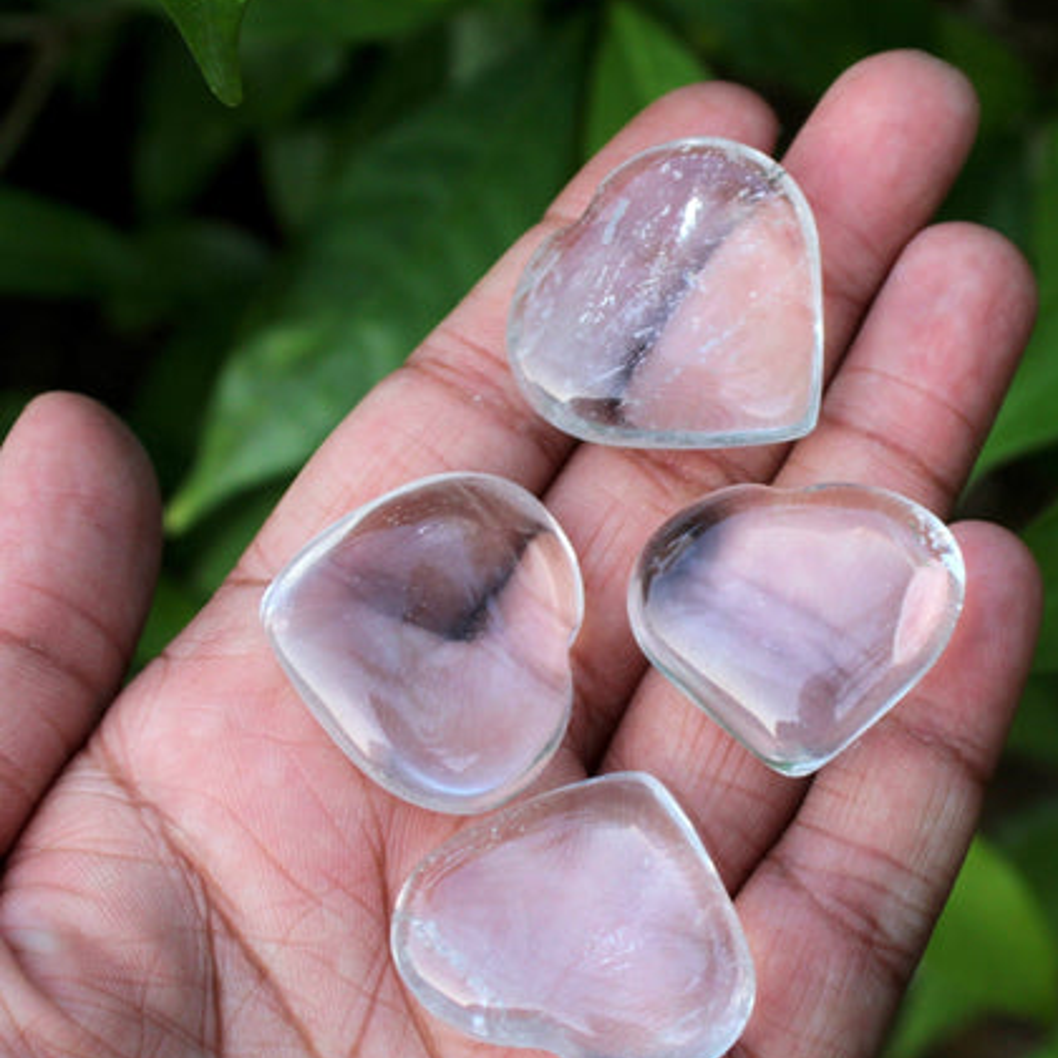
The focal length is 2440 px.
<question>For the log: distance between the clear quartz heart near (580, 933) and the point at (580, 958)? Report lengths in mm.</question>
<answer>3 millimeters</answer>
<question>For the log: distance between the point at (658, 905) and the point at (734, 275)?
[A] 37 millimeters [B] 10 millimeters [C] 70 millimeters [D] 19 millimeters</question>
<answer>C</answer>
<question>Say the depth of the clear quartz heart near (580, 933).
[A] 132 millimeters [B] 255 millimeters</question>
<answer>B</answer>
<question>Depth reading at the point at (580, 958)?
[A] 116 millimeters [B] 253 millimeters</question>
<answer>B</answer>
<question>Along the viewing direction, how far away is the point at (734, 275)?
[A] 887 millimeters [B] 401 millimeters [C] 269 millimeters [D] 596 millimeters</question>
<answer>C</answer>
